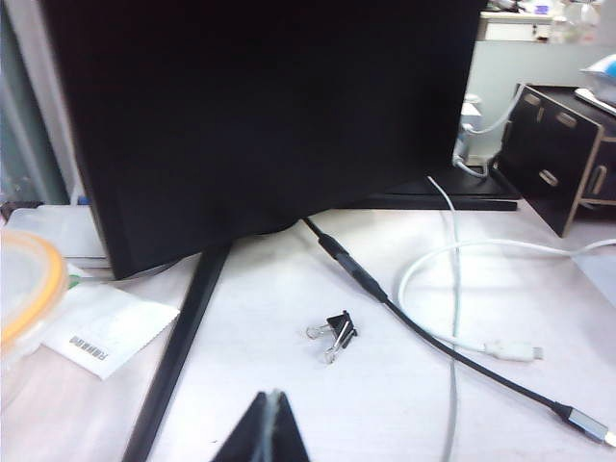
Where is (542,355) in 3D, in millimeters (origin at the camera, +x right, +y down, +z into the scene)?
(162, 88, 315)

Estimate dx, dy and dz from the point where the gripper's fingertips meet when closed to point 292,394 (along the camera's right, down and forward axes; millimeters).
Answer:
(-6, 67, 189)

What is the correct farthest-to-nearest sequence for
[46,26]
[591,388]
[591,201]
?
[591,201] → [591,388] → [46,26]

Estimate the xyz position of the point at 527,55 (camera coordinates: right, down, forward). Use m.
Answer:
(0.282, -0.236, 0.586)

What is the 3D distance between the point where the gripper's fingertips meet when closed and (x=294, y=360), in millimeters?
220

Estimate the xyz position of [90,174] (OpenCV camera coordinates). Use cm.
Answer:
(-13.7, -3.5, 26.7)

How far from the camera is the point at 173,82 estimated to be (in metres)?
0.270

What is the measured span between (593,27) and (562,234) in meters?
0.561

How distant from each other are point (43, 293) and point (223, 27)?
190 millimetres

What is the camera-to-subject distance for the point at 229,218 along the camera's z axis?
0.344 meters

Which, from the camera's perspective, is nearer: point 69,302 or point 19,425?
point 19,425

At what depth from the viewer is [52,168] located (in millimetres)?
424

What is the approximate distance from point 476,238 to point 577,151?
12.9 centimetres

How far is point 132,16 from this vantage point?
24.1 centimetres

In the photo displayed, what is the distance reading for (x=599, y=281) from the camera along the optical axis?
1.312 ft

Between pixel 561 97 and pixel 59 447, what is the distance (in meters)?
0.589

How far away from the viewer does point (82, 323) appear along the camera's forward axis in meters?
0.325

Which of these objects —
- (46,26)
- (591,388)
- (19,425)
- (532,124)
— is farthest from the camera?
(532,124)

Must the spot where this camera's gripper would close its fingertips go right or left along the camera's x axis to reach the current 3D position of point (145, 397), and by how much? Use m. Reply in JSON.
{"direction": "left", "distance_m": 0.097}

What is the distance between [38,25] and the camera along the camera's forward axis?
0.222 metres

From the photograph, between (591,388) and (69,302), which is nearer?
(591,388)

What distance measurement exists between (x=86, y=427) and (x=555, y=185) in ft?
1.587

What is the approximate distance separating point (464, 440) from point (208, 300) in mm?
215

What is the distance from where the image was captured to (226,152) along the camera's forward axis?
1.034ft

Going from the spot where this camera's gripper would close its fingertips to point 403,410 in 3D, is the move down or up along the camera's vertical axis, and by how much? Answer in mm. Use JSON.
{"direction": "down", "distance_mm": 74}

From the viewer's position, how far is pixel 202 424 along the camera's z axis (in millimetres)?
263

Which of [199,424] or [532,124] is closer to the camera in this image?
[199,424]
